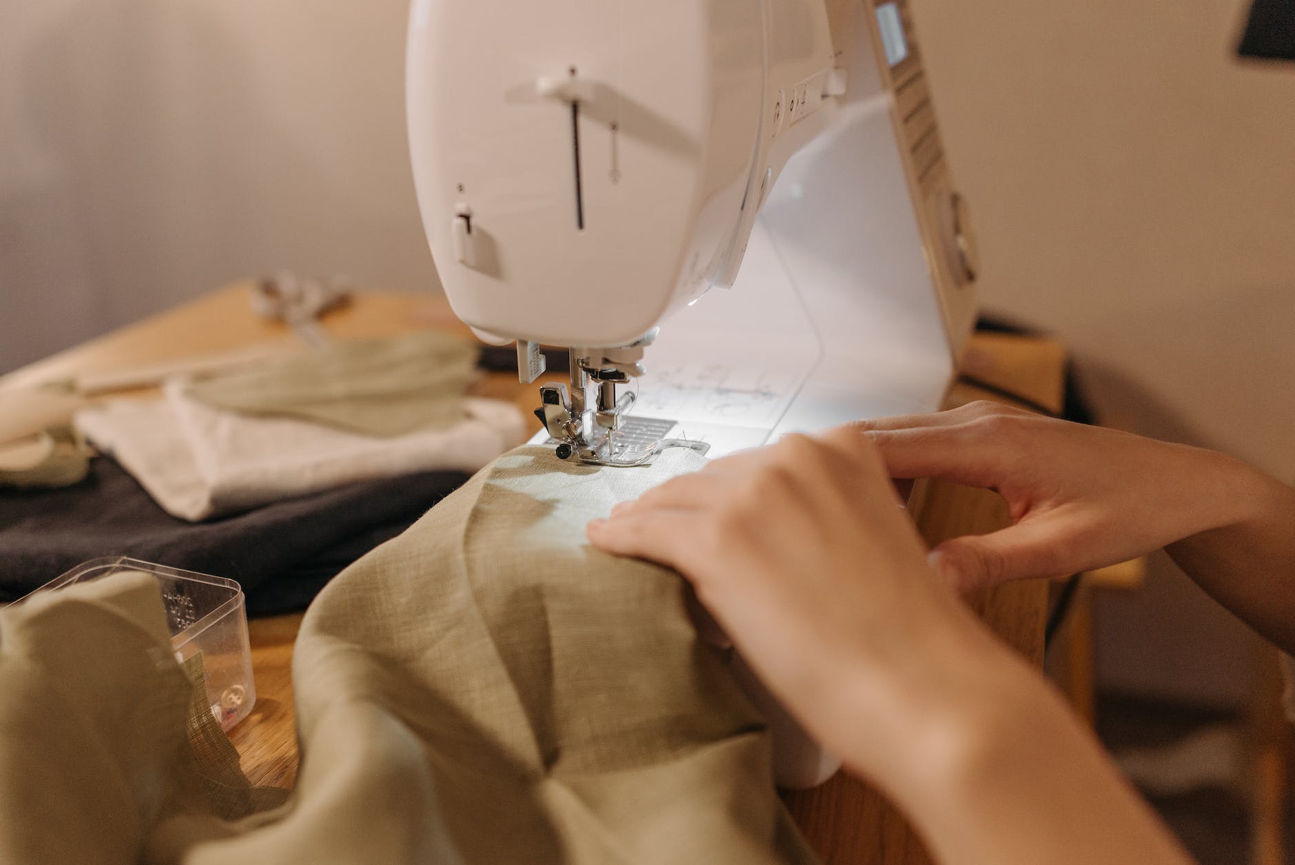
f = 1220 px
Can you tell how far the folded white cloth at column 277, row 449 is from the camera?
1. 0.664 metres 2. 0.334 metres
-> 1
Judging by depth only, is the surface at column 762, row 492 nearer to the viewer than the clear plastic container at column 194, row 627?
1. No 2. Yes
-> 2
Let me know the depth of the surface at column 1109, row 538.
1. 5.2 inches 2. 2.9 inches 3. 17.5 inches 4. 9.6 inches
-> 3
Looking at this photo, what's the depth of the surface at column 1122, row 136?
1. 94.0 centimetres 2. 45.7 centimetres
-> 1
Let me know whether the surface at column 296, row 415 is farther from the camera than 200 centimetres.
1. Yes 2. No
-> 2
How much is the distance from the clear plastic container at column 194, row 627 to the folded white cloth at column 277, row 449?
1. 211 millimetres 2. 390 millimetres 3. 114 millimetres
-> 1
